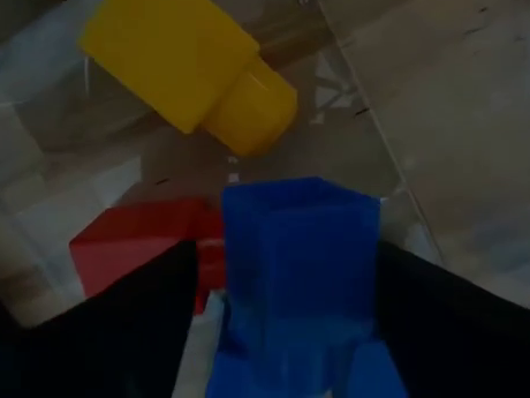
**Plotting raw top-origin pixel (x, y) centers on a standard y-up chart, which point sits nearer the chart's top, the yellow block at column 188, row 57 or the red block at column 130, row 254?**
the red block

**If image x increased to the left instead, would the x of the red block at column 130, row 254 minus the x of the blue block at column 303, row 260 be positive or negative?**
positive

**Sliding the yellow block at column 188, row 57 straight sideways in the image until it meets the blue block at column 303, row 260, which direction would it travel: right or left?**
right

